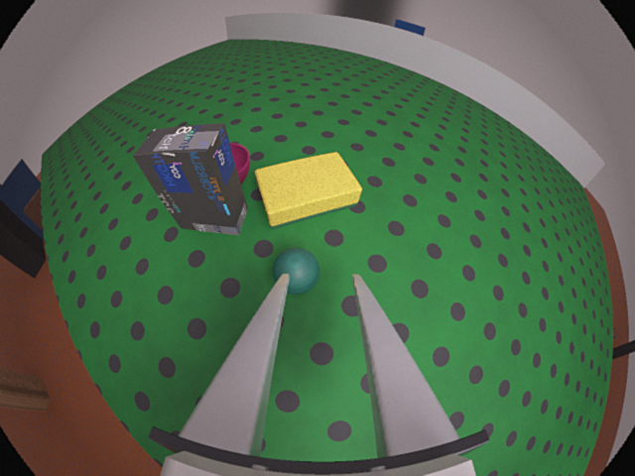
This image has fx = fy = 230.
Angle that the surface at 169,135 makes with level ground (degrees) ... 0
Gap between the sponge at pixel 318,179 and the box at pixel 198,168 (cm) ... 2
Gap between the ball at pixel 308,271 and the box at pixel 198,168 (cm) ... 6
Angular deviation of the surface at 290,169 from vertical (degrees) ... 90
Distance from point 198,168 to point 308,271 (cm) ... 12
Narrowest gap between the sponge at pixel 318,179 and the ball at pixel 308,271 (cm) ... 4
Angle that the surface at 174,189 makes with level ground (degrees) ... 90
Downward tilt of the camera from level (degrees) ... 59
